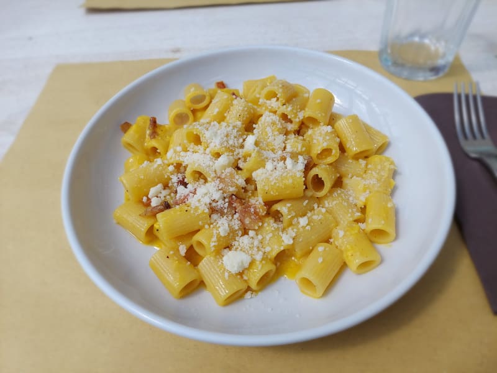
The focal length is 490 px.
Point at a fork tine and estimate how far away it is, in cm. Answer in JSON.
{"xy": [457, 114], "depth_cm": 37.6}
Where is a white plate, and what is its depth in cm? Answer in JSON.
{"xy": [282, 295], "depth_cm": 29.7}
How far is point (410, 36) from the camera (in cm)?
46.5
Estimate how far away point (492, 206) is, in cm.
32.7
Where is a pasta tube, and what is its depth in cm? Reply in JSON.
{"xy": [319, 270], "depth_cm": 29.2}
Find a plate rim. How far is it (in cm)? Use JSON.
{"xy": [259, 337], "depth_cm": 25.7}
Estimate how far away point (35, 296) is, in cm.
32.4
